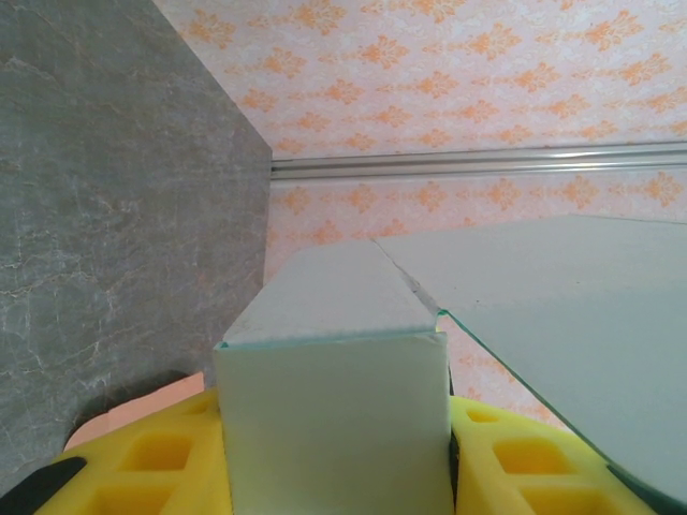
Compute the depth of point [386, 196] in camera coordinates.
~30.3 inches

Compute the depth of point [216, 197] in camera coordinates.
~21.8 inches

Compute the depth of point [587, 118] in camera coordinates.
~24.5 inches

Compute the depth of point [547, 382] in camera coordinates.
~2.7 inches

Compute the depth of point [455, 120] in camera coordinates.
~25.1 inches

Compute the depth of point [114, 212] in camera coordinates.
~14.6 inches

